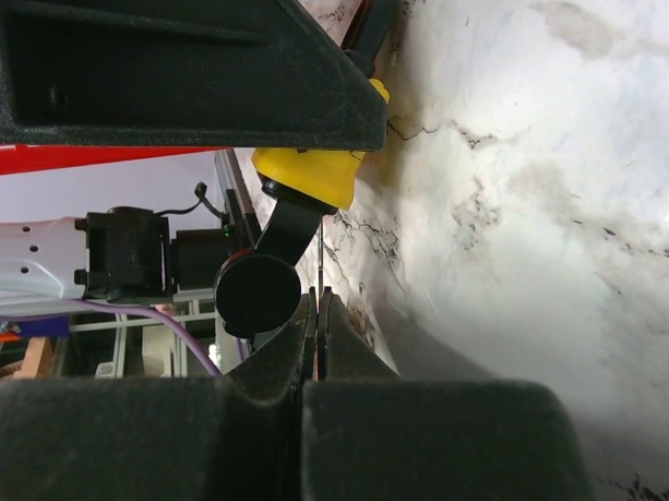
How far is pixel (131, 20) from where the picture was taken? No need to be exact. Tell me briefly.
Pixel (131, 20) appears at a camera distance of 0.08 metres.
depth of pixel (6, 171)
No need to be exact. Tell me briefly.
From the viewpoint of this photo, pixel (6, 171) is 0.30 metres away.
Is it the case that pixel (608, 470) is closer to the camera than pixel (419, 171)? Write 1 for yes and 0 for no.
1
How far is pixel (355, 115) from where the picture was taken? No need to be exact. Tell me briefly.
The distance between the lens and pixel (355, 115) is 0.10 metres.
